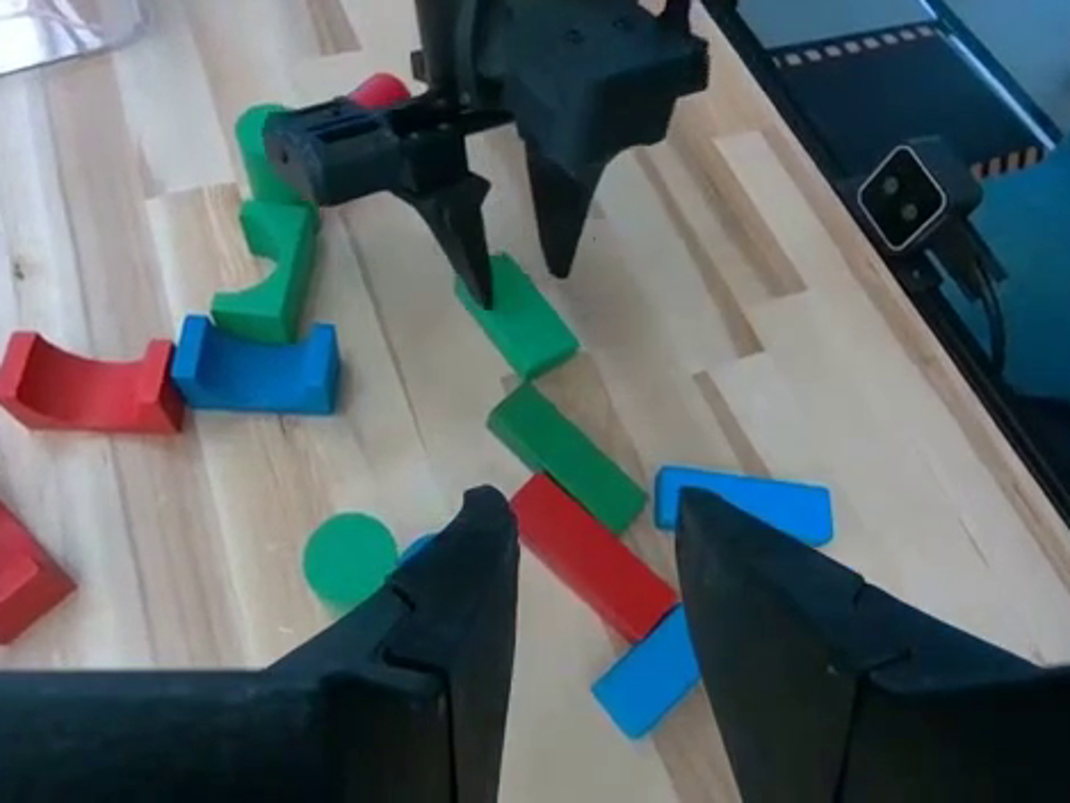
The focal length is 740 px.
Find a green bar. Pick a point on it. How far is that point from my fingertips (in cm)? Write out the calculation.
Where the fingertips would meet: at (596, 529), depth: about 11.0 cm
Green bar: at (528, 423), depth: about 31.9 cm
Forward = object depth - fingertip depth = 31.9 - 11.0 = 20.9 cm
Right of the fingertips: about -1.0 cm
Down from the fingertips: about -0.9 cm
Straight-line distance = sqrt(forward^2 + right^2 + down^2) = sqrt(20.9^2 + (-1.0)^2 + (-0.9)^2) = 20.9 cm
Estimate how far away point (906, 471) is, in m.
0.350
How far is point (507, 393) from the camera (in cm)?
33.9
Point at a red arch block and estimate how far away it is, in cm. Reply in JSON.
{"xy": [60, 391], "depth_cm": 29.4}
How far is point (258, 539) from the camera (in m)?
0.294
